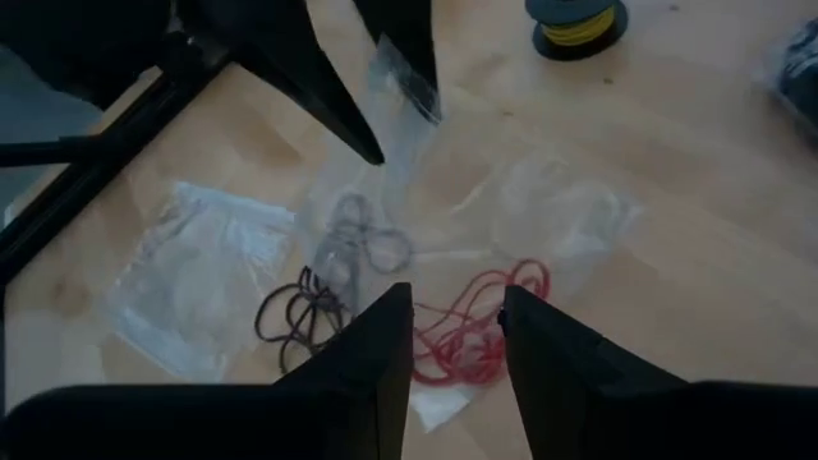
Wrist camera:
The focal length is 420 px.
Distance from the jaw tips to the yellow spool at 578,33 along the approach axis?
219 millimetres
Should the hand be moved left or right to match up with the yellow spool at 578,33?
right
